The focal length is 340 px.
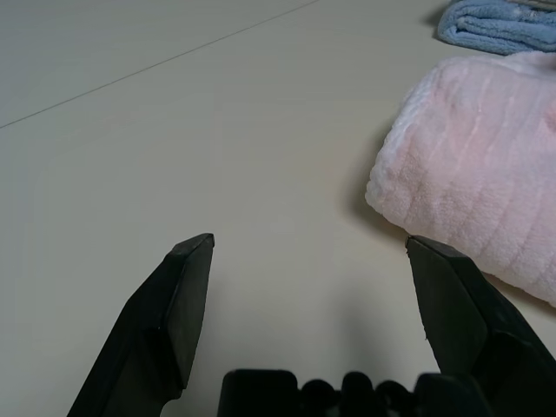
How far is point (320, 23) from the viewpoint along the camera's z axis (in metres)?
0.429

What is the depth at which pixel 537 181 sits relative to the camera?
6.34 inches

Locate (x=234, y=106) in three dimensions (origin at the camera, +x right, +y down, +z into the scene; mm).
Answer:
(-37, -90, 288)

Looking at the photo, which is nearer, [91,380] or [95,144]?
[91,380]

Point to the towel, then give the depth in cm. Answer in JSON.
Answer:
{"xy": [486, 174], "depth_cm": 16.6}

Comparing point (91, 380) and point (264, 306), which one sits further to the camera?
point (264, 306)

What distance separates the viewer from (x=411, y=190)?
18.0 centimetres

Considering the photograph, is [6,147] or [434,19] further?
[434,19]

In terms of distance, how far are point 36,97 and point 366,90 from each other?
0.294 meters

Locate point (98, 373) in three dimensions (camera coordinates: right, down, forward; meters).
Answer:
(-0.034, 0.030, 0.063)

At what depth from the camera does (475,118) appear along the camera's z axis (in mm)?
176

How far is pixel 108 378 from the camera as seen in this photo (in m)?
0.063

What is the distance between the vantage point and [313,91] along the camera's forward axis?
0.306m

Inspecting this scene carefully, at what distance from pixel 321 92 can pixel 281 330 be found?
22.5 centimetres

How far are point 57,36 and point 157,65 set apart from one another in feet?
0.512

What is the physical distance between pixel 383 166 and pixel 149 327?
15.1 cm

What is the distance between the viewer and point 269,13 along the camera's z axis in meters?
0.449

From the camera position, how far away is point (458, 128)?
176 mm
